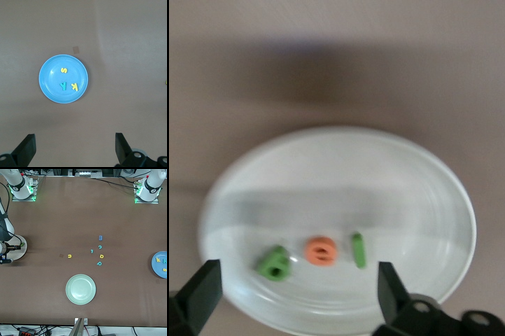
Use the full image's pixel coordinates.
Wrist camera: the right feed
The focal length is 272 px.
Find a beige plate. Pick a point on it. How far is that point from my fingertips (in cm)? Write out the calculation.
Where the fingertips would meet: at (302, 267), depth ~ 16.4 cm
Beige plate: at (340, 224), depth ~ 21.2 cm
Ahead = object depth - fingertip depth = 21.2 - 16.4 = 4.8 cm
Right of the fingertips ~ 2.7 cm
Down from the fingertips ~ -1.7 cm
Straight-line distance = sqrt(ahead**2 + right**2 + down**2) = sqrt(4.8**2 + 2.7**2 + (-1.7)**2) = 5.8 cm
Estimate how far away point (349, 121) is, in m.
0.178
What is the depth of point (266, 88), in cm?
16.9
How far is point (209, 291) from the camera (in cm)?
13.3
